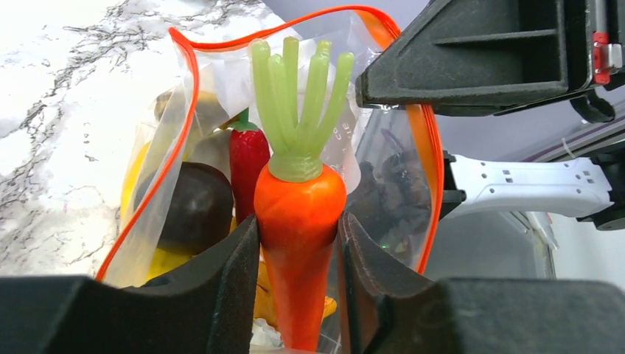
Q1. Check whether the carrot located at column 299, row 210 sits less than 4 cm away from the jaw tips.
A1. yes

